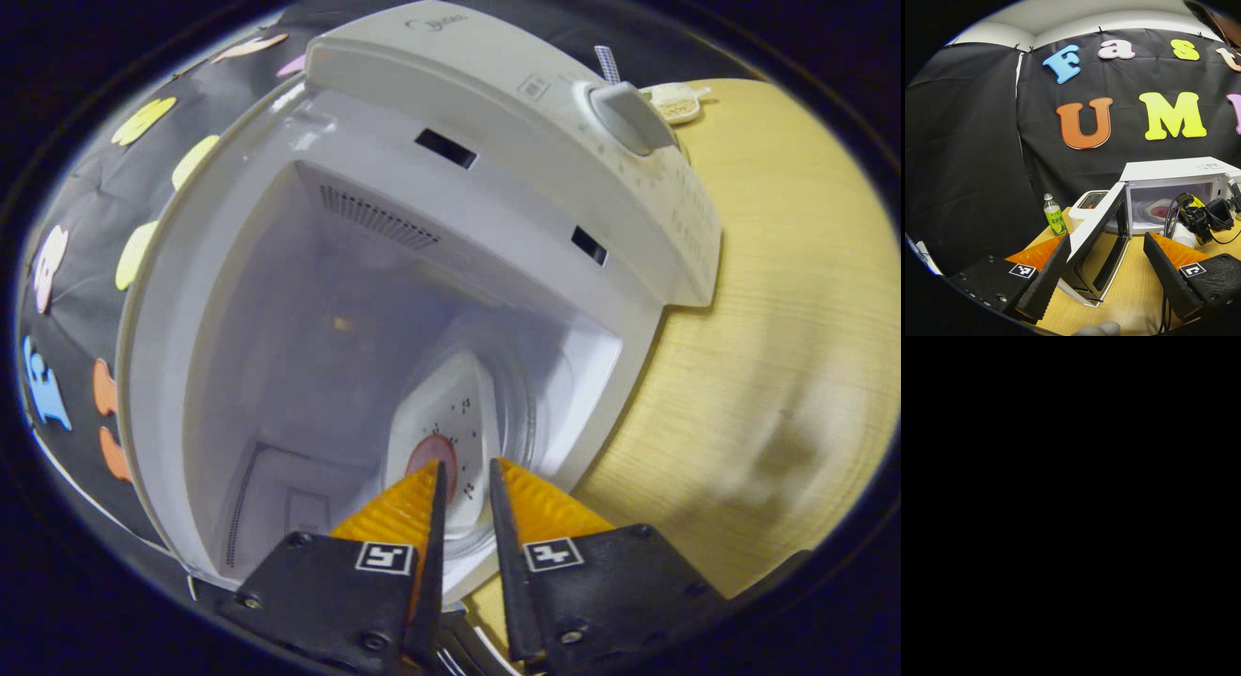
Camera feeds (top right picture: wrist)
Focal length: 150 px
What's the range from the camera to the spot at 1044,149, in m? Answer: 0.802 m
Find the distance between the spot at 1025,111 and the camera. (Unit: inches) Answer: 32.0 in
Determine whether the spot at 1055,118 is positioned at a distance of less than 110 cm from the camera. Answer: yes
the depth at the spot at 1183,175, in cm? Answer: 30.8 cm
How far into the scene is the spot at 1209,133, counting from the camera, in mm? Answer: 500 mm
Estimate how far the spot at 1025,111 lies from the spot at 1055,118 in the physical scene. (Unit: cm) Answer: 21.8 cm
